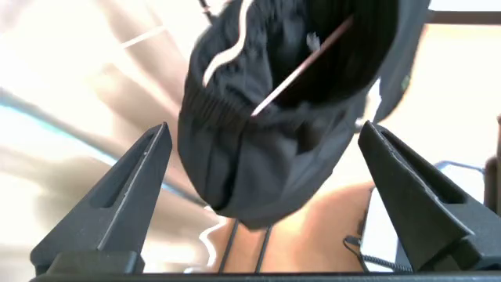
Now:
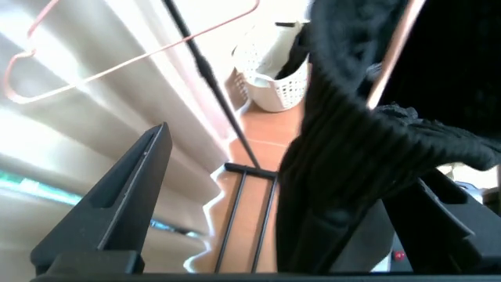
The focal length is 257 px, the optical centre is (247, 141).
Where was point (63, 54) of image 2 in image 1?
[93, 22]
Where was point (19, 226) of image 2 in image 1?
[56, 174]
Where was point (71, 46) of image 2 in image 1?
[101, 15]
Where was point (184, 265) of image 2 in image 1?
[200, 237]
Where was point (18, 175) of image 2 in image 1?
[56, 128]
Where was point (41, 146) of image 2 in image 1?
[74, 104]
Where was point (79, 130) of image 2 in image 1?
[106, 94]
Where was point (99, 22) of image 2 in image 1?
out of view
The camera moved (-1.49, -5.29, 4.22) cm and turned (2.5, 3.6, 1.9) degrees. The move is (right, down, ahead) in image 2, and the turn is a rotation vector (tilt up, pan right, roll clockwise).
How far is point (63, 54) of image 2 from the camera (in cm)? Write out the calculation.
In image 1: (93, 22)
Lens distortion: small
Without the rotation = (93, 22) rotated by (-2.5, -3.6, -1.9) degrees = (70, 36)
Shift in y = 36 - 54 = -18 px
Pixels from centre = 36 - 141 = -105 px
Depth = (focal length * move down - pixels from centre * move ahead) / shift = (257 * (-5.29) - (-105) * 4.22) / (-18) = (-1359.53 - (-443.1)) / (-18) = -916.43 / (-18) = 50.9 cm
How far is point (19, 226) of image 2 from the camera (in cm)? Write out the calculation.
In image 1: (56, 174)
Lens distortion: small
Without the rotation = (56, 174) rotated by (-2.5, -3.6, -1.9) degrees = (30, 194)
Shift in y = 194 - 226 = -32 px
Pixels from centre = 194 - 141 = 53 px
Depth = (focal length * move down - pixels from centre * move ahead) / shift = (257 * (-5.29) - 53 * 4.22) / (-32) = (-1359.53 - 223.66) / (-32) = -1583.19 / (-32) = 49.5 cm
